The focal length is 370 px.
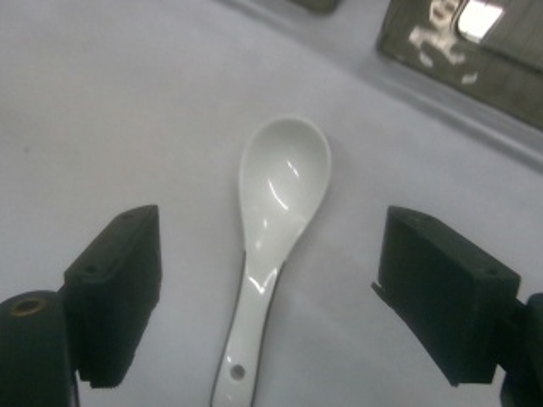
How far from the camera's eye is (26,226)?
0.179 m

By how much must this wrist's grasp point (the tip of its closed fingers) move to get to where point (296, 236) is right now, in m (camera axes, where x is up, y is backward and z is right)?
(-0.009, -0.061, 0.013)

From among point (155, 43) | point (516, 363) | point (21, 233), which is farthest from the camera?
point (155, 43)

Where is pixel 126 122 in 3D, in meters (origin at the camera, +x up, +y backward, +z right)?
(0.046, -0.202, -0.082)

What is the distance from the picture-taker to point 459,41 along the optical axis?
0.186m

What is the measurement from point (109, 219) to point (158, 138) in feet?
0.170

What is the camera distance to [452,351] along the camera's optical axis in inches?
2.98

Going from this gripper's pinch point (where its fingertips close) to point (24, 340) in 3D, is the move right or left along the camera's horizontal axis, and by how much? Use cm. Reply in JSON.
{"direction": "left", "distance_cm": 3.6}

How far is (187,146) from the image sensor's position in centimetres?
19.7

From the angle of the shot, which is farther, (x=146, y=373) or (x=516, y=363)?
(x=146, y=373)

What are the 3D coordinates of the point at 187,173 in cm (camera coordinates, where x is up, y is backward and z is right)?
(1.6, -19.2, -4.4)

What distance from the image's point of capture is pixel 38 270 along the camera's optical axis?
6.73 inches

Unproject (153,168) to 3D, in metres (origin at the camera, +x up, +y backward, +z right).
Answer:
(0.019, -0.192, -0.063)

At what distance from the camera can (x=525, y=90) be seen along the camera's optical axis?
0.616 ft

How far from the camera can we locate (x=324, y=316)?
0.551ft

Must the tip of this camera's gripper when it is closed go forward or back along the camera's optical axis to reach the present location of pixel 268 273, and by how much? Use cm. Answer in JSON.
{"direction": "forward", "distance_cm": 5.7}

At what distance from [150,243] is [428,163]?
6.19 inches

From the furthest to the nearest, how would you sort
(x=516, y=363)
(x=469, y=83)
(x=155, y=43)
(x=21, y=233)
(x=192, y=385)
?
(x=155, y=43) → (x=469, y=83) → (x=21, y=233) → (x=192, y=385) → (x=516, y=363)

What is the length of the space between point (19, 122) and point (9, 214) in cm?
5.7

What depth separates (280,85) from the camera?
0.698ft

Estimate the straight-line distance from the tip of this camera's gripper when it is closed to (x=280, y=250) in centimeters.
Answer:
6.1

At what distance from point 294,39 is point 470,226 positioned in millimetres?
142

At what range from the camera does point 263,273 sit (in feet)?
0.557

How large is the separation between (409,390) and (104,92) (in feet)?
0.715

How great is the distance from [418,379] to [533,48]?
191 millimetres

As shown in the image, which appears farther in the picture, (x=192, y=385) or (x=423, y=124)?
(x=423, y=124)

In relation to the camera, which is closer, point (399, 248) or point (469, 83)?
point (399, 248)
